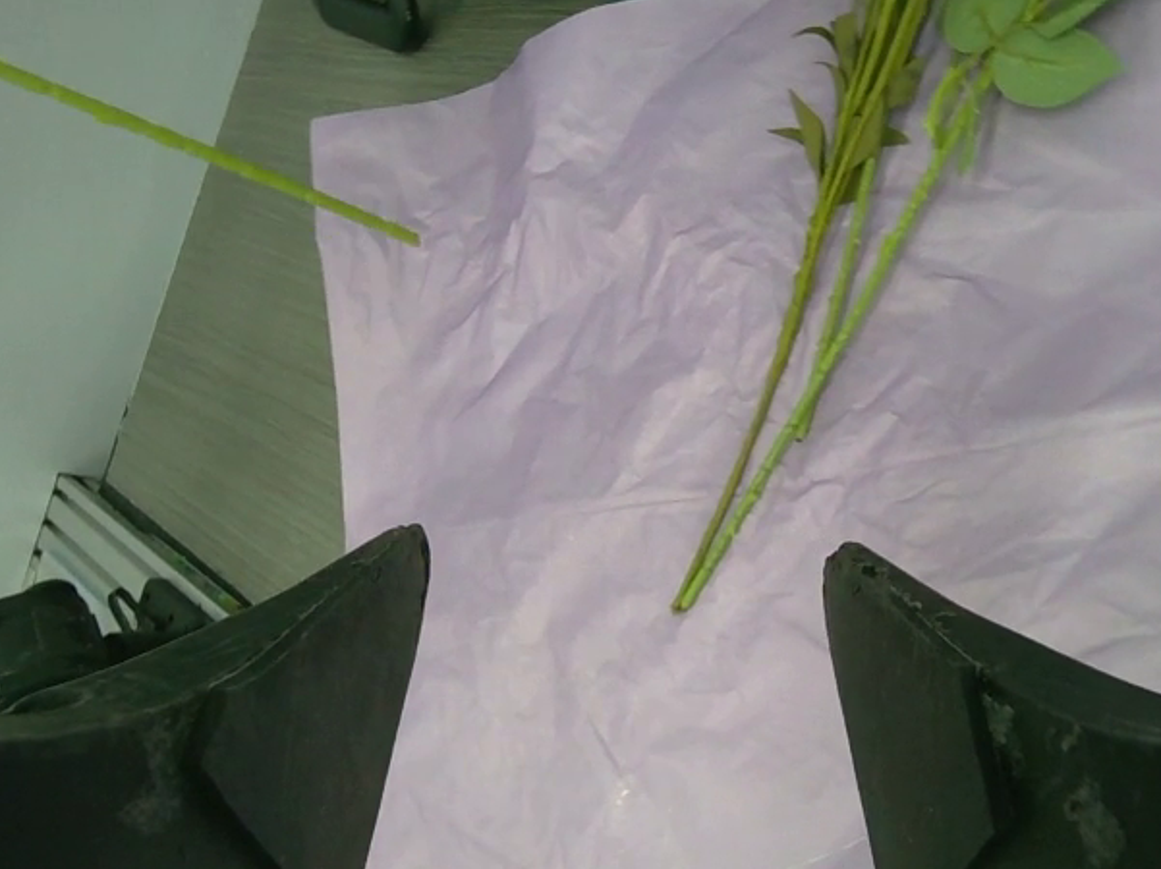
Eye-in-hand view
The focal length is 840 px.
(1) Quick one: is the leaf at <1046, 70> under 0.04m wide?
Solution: yes
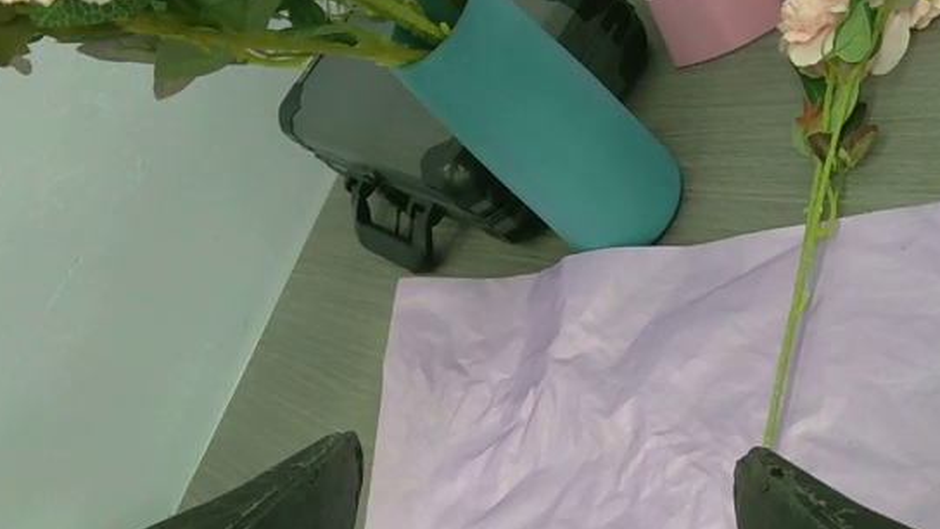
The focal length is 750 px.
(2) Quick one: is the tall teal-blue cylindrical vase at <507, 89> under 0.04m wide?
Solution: no
